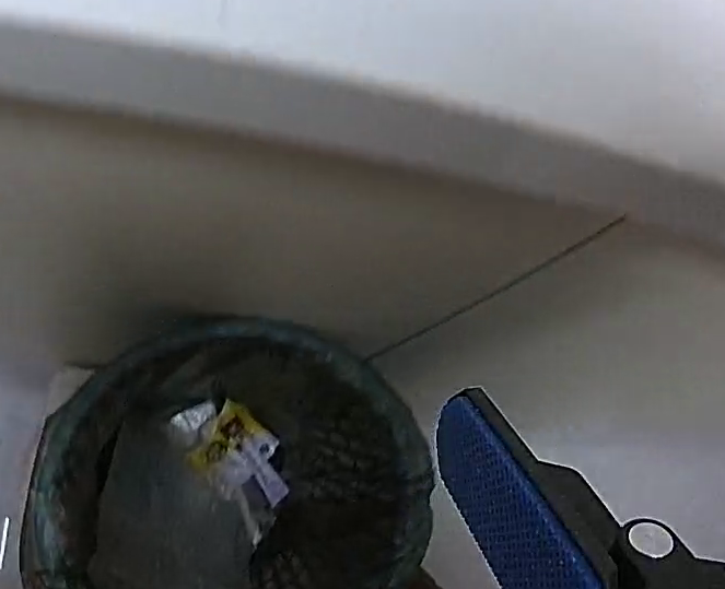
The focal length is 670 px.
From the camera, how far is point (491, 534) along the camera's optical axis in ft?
0.328

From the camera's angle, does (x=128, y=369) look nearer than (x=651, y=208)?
No

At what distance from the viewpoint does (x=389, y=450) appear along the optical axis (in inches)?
19.90

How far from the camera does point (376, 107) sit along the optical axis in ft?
0.626

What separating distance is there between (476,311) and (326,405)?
164 mm

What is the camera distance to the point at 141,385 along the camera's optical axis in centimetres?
50.8

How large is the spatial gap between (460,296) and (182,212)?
0.620 ft

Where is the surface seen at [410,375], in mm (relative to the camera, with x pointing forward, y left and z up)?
(623, -46, -74)

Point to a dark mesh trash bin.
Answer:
(226,506)

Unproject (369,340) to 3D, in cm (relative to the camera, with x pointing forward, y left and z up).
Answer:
(52.8, -0.6, -3.6)

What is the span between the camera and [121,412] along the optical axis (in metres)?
0.518

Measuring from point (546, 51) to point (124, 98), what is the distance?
5.50 inches

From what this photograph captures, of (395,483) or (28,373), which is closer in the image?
(395,483)

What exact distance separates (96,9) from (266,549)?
0.590 metres

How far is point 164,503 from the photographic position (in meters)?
0.586

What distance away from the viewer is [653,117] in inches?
8.93

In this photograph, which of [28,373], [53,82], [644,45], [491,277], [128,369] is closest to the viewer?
[53,82]

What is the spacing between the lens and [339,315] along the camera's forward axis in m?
0.459
